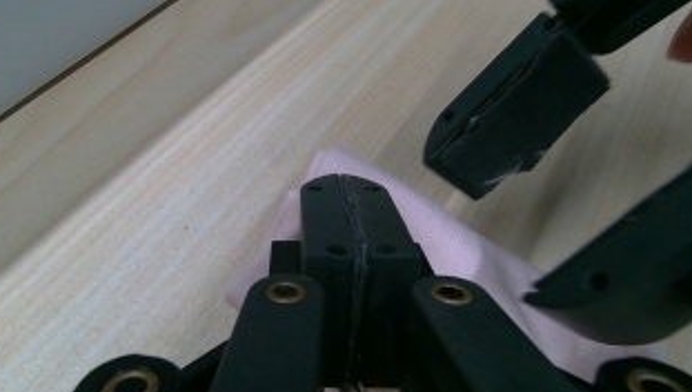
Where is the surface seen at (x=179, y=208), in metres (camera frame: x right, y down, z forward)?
(-0.047, 0.003, 0.132)

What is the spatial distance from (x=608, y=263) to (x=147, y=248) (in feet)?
0.34

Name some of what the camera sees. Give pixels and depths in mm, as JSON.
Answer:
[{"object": "cloth", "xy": [457, 246], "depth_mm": 100}]

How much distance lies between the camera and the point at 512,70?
11.3cm

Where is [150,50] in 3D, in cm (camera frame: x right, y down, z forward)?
(-6.9, -5.1, 16.3)

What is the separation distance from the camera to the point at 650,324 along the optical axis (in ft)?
0.24

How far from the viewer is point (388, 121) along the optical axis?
0.16m

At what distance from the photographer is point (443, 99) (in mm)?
173

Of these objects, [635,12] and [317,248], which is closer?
[317,248]

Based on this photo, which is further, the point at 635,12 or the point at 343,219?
the point at 635,12

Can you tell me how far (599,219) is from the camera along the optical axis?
155mm

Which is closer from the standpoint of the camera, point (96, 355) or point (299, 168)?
point (96, 355)

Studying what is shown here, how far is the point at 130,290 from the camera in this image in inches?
4.63

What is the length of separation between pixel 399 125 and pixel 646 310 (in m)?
0.10

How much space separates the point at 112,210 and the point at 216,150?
0.04 meters

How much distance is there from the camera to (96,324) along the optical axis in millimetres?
112

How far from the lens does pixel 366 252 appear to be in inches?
2.59

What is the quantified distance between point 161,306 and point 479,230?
3.59 inches
